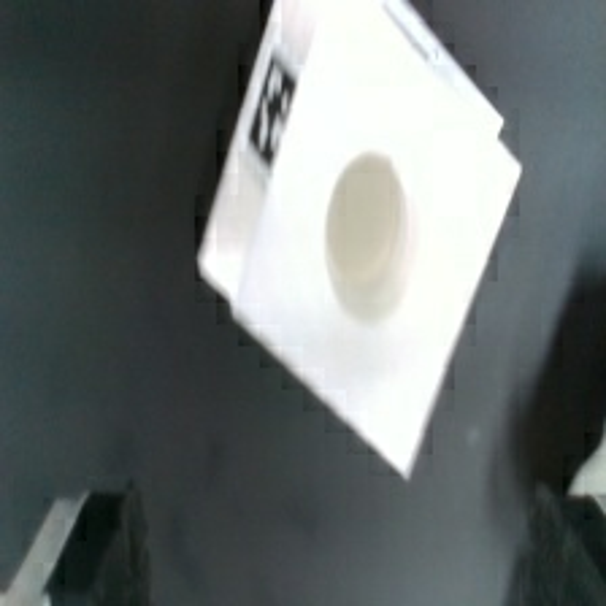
How far back from the lens is pixel (220,534), in mm?
=> 192
Camera distance of pixel (63,488), in mm?
=> 186
nearer the camera? pixel (215,442) or pixel (320,87)
=> pixel (320,87)
Camera-to-pixel (14,331) range, in mm?
=> 175
Length of the straight line joining pixel (36,63) and pixel (14,331), in mm?
=> 62
